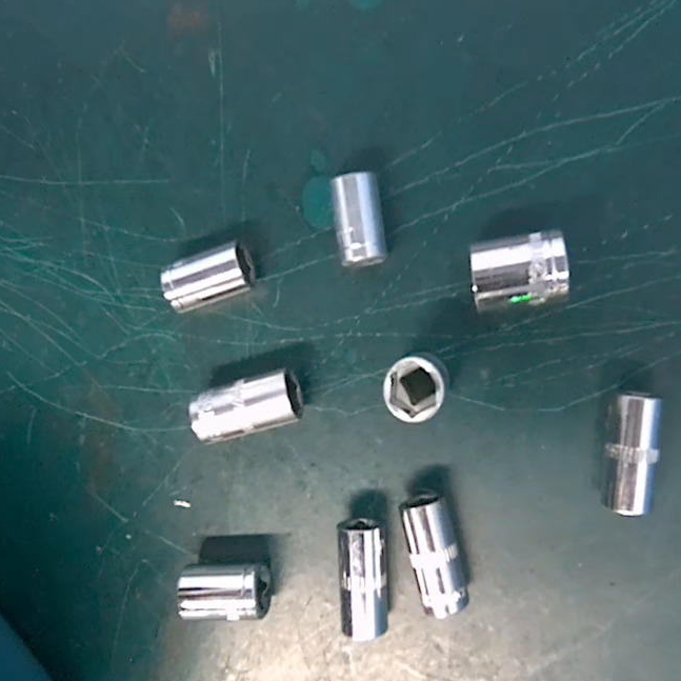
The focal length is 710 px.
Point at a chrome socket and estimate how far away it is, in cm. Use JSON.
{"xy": [251, 405], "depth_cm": 17.2}
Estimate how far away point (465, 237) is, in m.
0.17
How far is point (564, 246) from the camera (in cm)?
15.5
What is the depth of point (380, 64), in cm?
16.9
